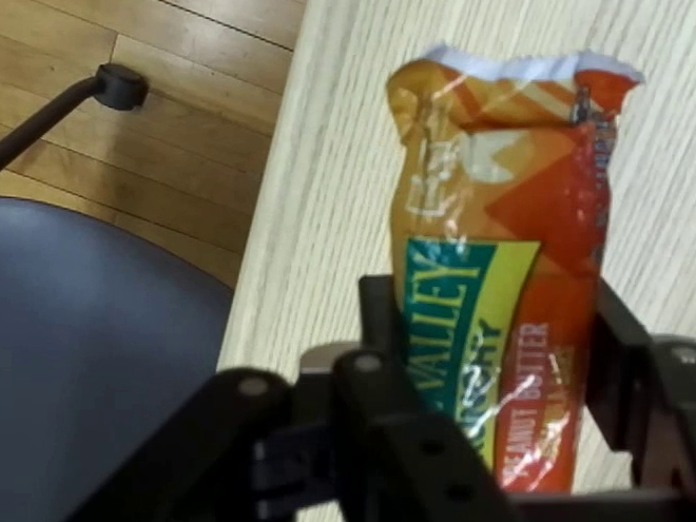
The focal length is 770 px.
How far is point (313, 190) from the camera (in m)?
0.30
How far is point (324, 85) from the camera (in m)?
0.28
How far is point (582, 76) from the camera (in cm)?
14.2
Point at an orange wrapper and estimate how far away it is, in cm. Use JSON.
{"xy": [505, 123], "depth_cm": 13.9}
